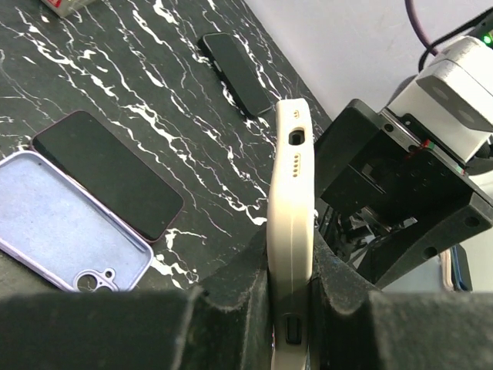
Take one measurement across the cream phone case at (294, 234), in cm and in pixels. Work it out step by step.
Actual size ~ 1.2 cm
Endpoints: (266, 233), (312, 235)
Size in the image = sqrt((312 - 266)**2 + (235 - 233)**2) = 46 px
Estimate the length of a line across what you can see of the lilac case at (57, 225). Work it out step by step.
Actual size ~ 7.9 cm
Endpoints: (29, 267), (83, 190)
Size in the image = sqrt((83 - 29)**2 + (267 - 190)**2) = 94 px
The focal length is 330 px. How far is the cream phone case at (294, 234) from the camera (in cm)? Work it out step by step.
Depth = focal length * actual size / size in the image = 330 * 1.2 / 46 = 8.6 cm
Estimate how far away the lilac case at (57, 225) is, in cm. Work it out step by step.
Depth = focal length * actual size / size in the image = 330 * 7.9 / 94 = 27.7 cm
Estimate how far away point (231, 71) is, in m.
0.538
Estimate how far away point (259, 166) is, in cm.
52.5
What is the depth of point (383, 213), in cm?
23.7
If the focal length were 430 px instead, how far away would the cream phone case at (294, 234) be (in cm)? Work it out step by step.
Depth = focal length * actual size / size in the image = 430 * 1.2 / 46 = 11.2 cm
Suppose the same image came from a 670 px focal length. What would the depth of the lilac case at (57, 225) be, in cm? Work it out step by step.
Depth = focal length * actual size / size in the image = 670 * 7.9 / 94 = 56.3 cm
